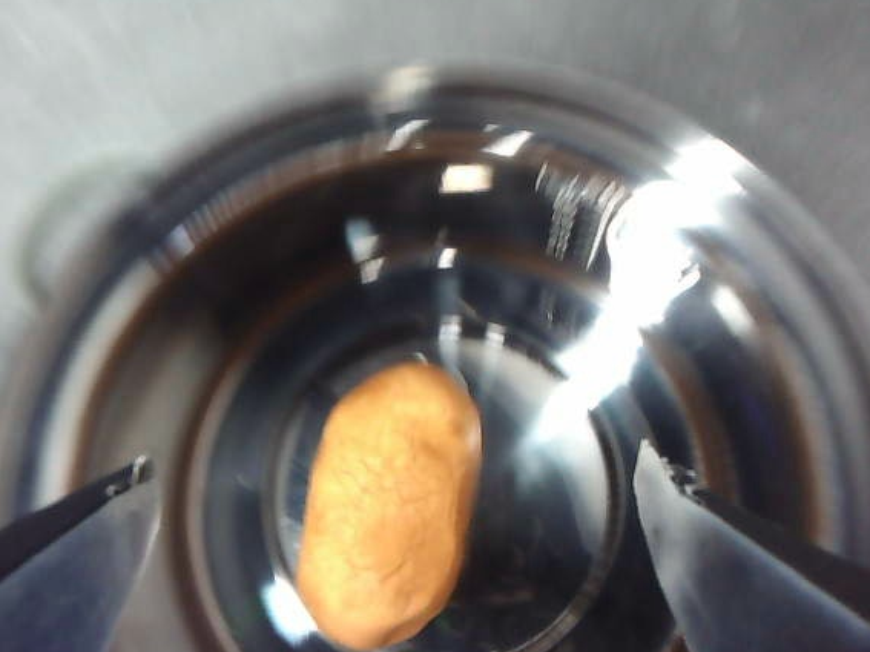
Which horizontal direction in the image must a gripper holding the potato go to deliver it to the steamer, right or left?

right

Putting the potato into the spot the steamer currently occupies means moving it which way in the image, left or right?

right

